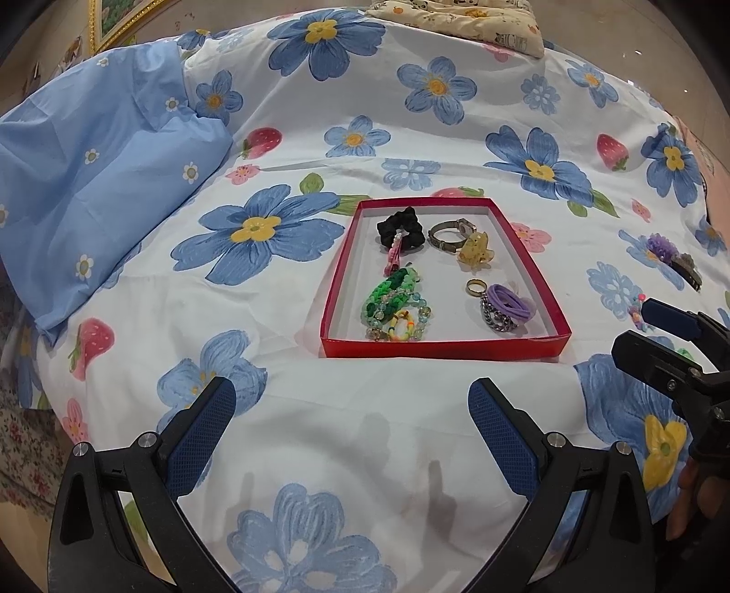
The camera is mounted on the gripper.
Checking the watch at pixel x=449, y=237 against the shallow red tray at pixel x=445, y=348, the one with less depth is the shallow red tray.
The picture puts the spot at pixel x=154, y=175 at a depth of 436 millimeters.
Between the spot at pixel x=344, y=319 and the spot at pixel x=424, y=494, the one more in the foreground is the spot at pixel x=424, y=494.
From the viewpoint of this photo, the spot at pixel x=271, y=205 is 460 millimeters away.
